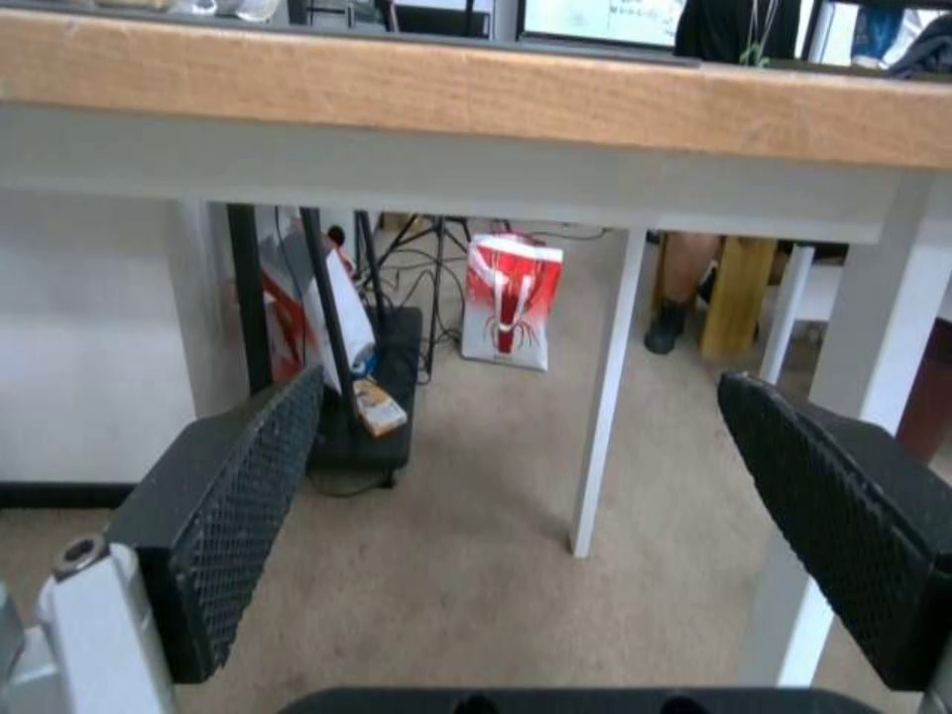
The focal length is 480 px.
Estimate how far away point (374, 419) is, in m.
1.153
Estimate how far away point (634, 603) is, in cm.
92.3
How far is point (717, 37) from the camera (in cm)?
154.6
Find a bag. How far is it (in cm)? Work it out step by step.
Position in the image: (514, 274)
Opposite edges: (466, 293), (551, 305)
Span in the image = sqrt((551 - 466)^2 + (305 - 293)^2) = 86 px
Actual span ≈ 26.8 cm
Depth = focal length * actual span / span in the image = 480 * 26.8 / 86 = 149.6 cm
